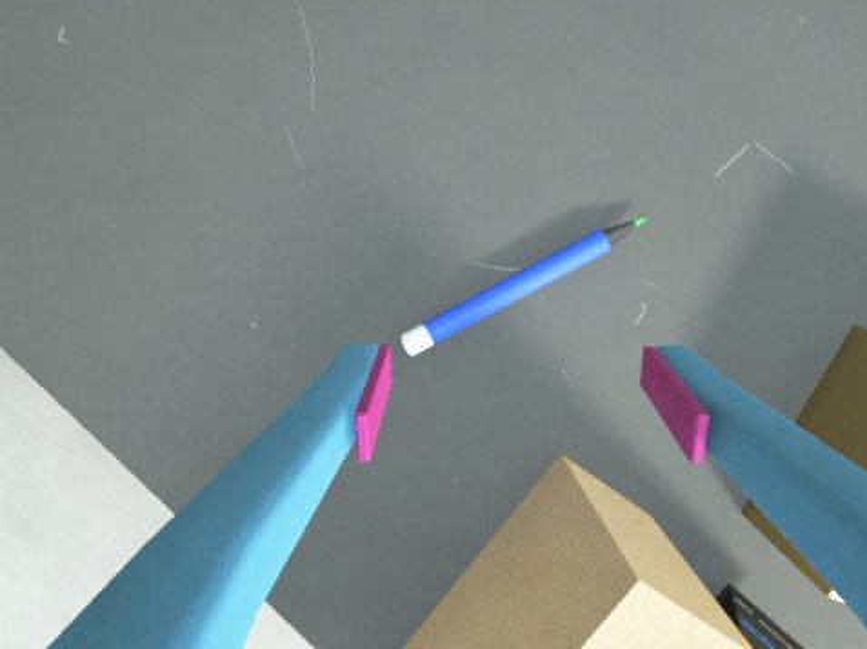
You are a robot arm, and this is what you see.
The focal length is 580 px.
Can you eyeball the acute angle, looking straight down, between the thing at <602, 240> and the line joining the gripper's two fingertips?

about 28 deg

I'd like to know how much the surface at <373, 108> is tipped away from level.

about 0 deg

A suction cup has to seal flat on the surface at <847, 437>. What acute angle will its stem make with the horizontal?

about 0 deg

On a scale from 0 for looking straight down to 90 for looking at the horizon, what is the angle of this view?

about 16 deg

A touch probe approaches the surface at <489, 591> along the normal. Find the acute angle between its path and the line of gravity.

about 90 deg

